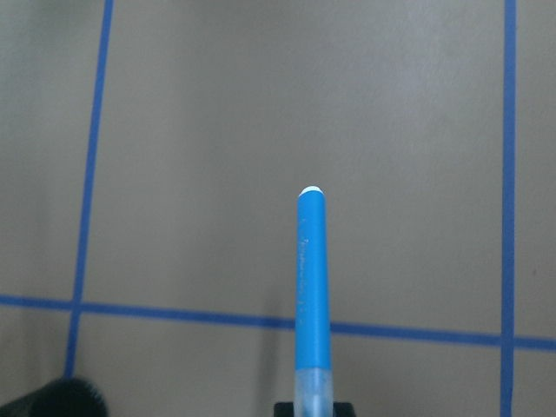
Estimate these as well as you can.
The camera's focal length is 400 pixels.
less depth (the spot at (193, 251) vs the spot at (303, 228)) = The spot at (303, 228).
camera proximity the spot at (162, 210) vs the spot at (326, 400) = The spot at (326, 400).
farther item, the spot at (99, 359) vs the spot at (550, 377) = The spot at (99, 359).
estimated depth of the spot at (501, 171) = 35.1 cm.
